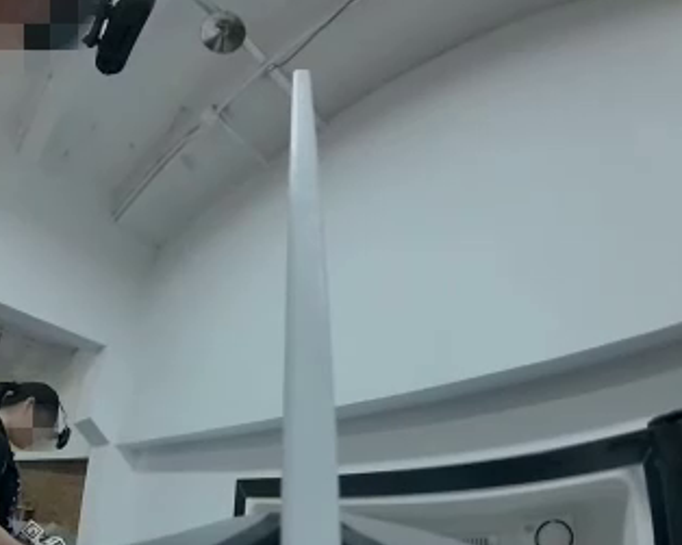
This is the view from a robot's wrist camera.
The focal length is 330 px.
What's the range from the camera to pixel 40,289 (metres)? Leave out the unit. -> 1.685
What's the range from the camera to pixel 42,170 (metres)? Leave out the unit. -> 1.983
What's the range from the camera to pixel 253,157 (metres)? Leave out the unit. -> 2.178
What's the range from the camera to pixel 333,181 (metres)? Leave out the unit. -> 1.531
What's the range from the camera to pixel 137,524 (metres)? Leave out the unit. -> 1.217
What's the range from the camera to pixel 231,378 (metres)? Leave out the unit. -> 1.260
